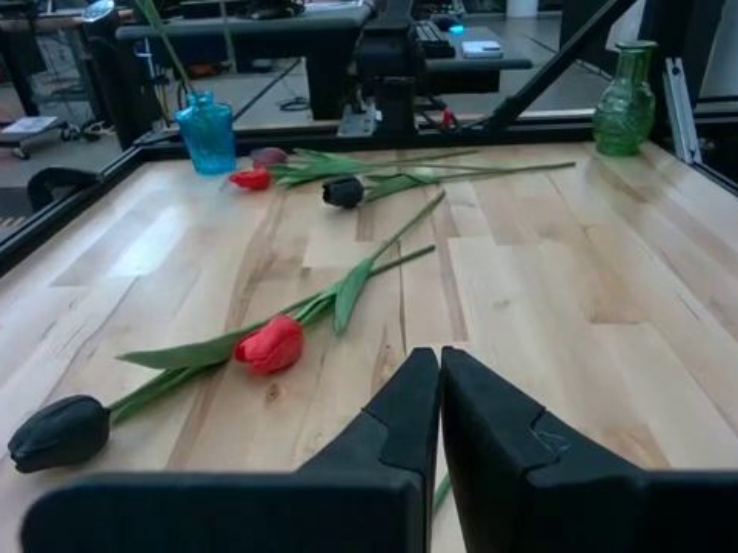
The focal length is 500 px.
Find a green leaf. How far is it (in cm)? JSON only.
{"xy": [352, 284], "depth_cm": 40.0}
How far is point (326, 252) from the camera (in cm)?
46.2
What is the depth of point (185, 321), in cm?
37.9
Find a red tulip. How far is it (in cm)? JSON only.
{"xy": [271, 346], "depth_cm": 31.5}
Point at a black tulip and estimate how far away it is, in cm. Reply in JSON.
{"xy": [62, 435], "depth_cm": 25.4}
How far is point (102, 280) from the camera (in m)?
0.44
